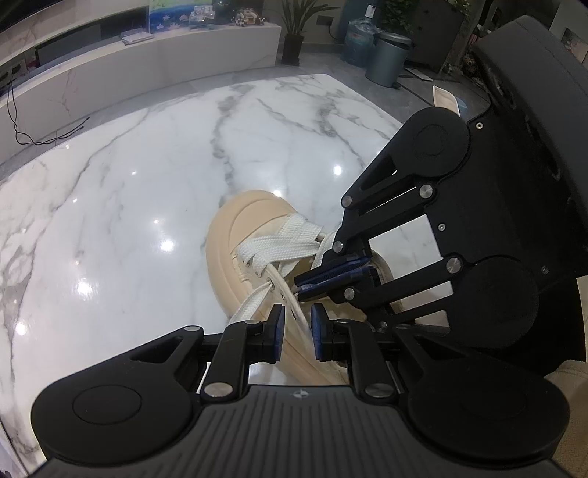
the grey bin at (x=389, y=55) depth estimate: 59.3 inches
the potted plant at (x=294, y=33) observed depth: 56.6 inches
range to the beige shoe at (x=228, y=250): 8.6 inches
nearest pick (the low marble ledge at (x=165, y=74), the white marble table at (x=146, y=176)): the white marble table
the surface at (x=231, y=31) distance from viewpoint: 45.2 inches
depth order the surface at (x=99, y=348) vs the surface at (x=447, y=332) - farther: the surface at (x=99, y=348)
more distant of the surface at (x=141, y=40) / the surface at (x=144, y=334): the surface at (x=141, y=40)
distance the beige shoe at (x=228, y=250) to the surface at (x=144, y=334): 4.5 inches
